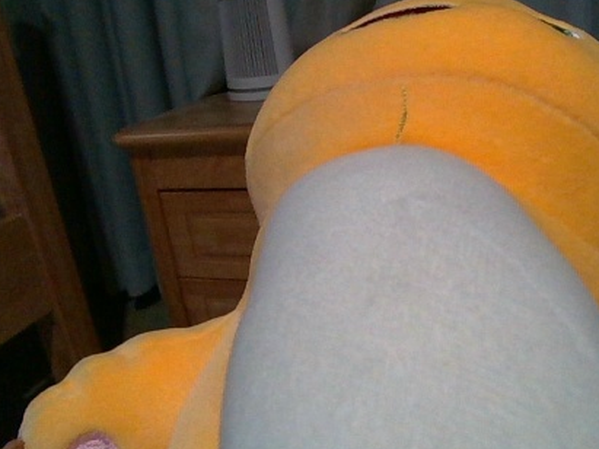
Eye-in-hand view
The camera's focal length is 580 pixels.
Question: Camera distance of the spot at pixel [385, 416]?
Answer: The spot at pixel [385, 416] appears at a camera distance of 7.7 centimetres.

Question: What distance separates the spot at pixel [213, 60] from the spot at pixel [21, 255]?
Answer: Measured in 3D, the distance from the spot at pixel [213, 60] to the spot at pixel [21, 255] is 51.7 centimetres.

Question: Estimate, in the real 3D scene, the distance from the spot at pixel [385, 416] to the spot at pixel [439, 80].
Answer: Taking depth into account, the spot at pixel [385, 416] and the spot at pixel [439, 80] are 6.2 centimetres apart.

